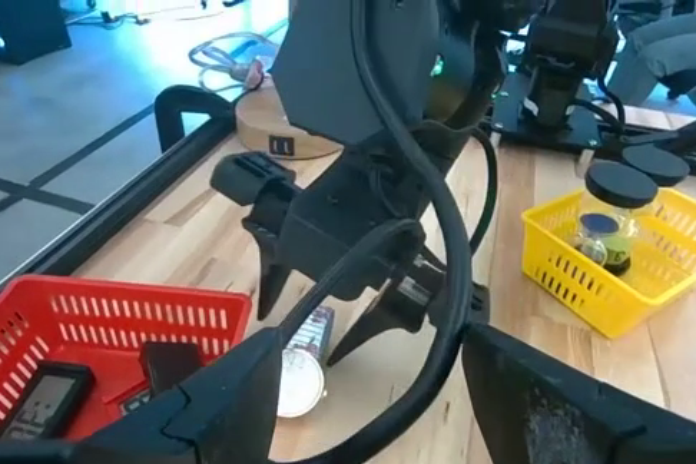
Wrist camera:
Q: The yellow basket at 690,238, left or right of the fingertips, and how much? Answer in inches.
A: Right 11.4 inches.
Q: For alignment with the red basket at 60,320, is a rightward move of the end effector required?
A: No.
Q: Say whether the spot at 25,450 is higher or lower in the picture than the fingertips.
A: Lower.
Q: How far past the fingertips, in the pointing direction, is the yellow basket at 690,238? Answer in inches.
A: About 10.8 inches.
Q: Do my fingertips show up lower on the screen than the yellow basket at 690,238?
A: Yes.
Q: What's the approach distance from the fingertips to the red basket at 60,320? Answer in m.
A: About 0.171 meters.
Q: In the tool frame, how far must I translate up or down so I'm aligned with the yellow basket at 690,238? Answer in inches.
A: Down 2.3 inches.
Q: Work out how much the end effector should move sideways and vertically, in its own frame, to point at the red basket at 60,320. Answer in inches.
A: Left 7.4 inches, then down 3.2 inches.
